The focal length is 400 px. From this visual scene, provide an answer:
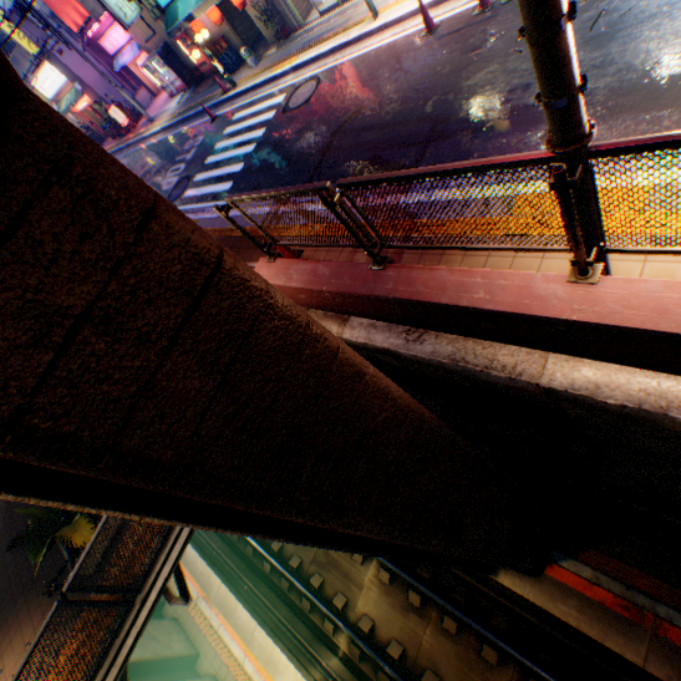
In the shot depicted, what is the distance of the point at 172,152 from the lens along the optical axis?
18.1 m

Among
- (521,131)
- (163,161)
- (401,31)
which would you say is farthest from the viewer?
(163,161)

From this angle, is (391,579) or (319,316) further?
(391,579)

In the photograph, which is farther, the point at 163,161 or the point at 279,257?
the point at 163,161

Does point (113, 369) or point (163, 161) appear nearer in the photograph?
point (113, 369)

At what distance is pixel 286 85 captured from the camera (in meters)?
13.6

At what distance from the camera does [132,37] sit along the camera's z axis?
815 inches

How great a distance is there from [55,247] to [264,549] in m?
14.4

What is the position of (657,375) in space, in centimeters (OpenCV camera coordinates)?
(282, 30, 371)

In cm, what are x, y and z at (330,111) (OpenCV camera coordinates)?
(-30, -629, 1075)

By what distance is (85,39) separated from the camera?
2259 cm

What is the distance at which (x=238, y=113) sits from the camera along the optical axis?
1516 centimetres

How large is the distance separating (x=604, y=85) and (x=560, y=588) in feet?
30.0

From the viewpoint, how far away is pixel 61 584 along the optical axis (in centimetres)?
545

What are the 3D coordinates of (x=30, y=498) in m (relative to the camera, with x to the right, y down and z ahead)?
(-1.88, 0.95, 2.34)

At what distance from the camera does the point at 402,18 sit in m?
10.5

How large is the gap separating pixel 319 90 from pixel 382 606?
49.2ft

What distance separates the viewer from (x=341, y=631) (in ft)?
37.8

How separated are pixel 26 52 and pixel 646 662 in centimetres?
3499

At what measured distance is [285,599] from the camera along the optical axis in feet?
42.9

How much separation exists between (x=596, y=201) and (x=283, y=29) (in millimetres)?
16402

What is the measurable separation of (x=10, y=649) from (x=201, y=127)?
1828cm

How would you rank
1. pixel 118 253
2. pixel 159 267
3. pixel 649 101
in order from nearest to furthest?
pixel 118 253
pixel 159 267
pixel 649 101
